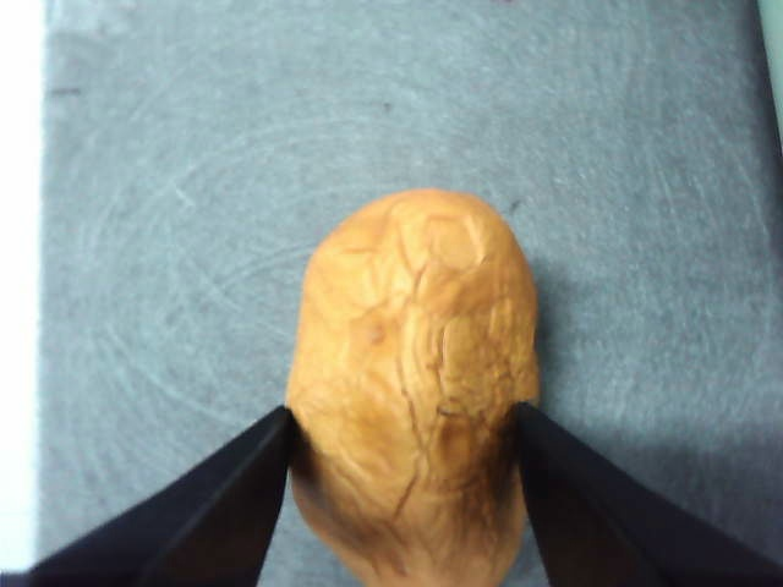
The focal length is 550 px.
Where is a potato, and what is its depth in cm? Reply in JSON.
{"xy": [414, 360], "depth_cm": 10.4}
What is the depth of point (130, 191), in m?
0.16
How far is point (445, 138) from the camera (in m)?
0.17
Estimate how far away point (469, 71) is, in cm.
16.8
